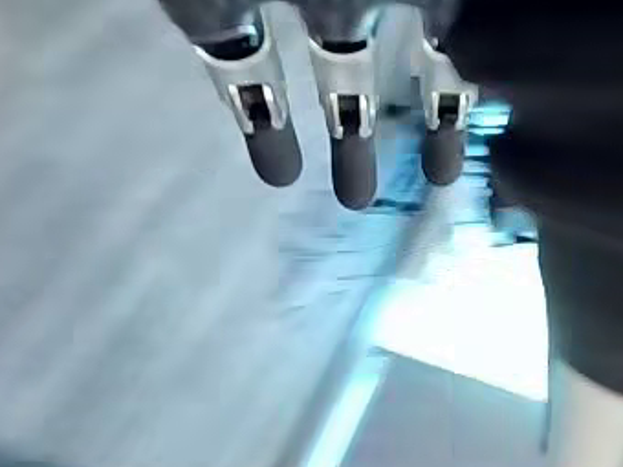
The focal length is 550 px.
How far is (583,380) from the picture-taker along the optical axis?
172mm

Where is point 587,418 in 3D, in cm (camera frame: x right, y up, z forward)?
(9.8, -6.6, 18.1)

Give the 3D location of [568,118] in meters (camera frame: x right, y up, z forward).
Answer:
(0.038, 0.017, 0.078)

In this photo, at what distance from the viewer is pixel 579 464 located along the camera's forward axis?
0.660 ft

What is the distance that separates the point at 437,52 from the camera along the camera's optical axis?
8.7 cm

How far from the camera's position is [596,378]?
0.17 metres

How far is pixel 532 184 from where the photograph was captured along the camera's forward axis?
0.09m

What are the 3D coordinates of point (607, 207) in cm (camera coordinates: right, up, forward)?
(4.7, 0.4, 8.1)

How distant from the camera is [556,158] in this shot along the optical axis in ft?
0.28

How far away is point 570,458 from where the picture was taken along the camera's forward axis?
20.5 centimetres

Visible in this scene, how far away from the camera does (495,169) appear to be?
98 millimetres

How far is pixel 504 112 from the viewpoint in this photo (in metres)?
0.09
